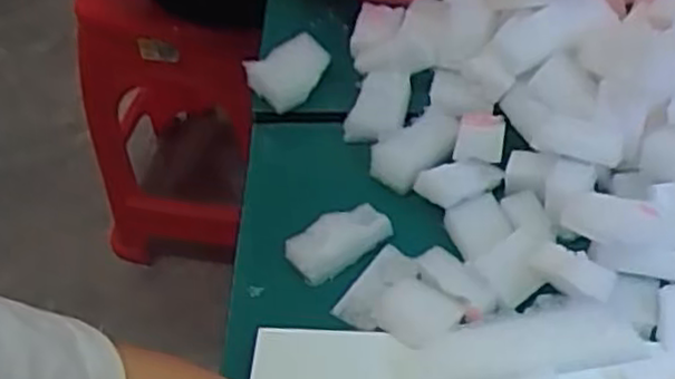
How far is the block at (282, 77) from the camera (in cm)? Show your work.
Edges: (254, 93), (330, 54)
Actual span ≈ 5.8 cm
Apparent span = √((330 - 254)² + (93 - 54)²) = 85 px
Focal length ≈ 800 px
Depth = focal length · actual span / apparent span = 800 · 5.8 / 85 = 54.6 cm
